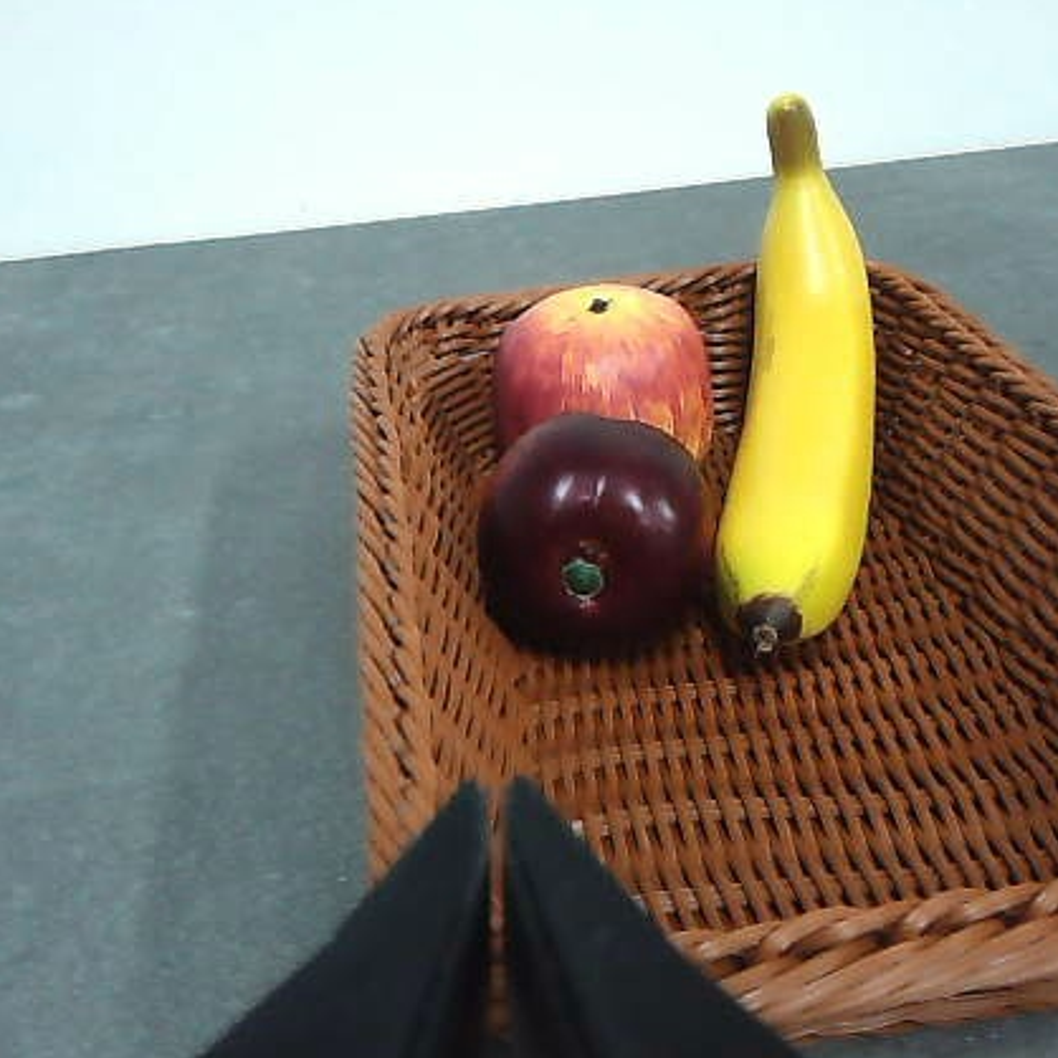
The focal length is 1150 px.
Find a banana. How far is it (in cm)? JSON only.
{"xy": [790, 537], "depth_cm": 29.1}
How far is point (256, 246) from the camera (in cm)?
67.8
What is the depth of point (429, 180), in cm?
68.0
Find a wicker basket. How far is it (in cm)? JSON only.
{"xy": [998, 796], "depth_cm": 26.5}
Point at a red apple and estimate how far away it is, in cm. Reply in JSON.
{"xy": [606, 348], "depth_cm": 33.7}
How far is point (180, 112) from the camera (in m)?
0.644
